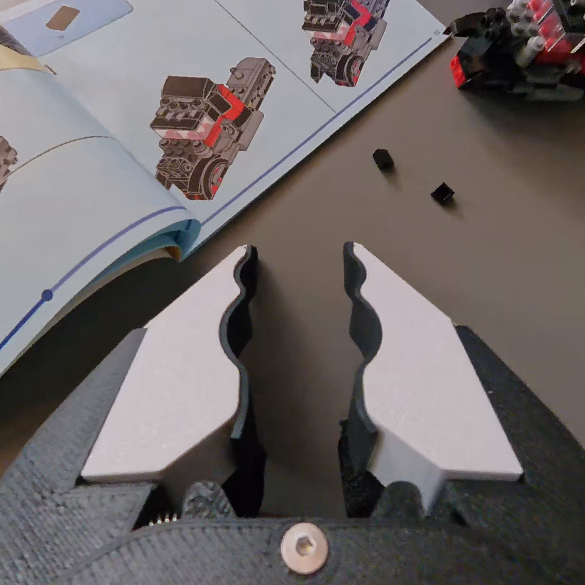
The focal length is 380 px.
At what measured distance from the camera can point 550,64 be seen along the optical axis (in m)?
0.187

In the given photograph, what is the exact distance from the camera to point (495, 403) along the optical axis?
0.073 m

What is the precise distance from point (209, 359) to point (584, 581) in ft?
0.234

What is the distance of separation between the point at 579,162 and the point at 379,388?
0.209 m

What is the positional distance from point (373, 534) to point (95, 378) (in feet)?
0.204

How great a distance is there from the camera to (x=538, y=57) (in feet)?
0.584

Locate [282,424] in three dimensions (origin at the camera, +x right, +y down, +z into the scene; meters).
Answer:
(-0.003, 0.048, 0.140)

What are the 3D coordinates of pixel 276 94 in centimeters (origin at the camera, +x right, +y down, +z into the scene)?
(-0.7, -9.1, 17.6)

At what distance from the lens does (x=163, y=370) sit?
0.271ft

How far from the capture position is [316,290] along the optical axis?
0.156 m

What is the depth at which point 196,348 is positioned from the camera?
0.088 metres

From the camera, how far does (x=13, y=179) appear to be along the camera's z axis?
10.9 cm

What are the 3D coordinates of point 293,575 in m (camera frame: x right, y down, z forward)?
(0.000, 0.036, 0.048)

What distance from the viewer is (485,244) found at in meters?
0.178

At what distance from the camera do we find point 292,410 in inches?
5.59
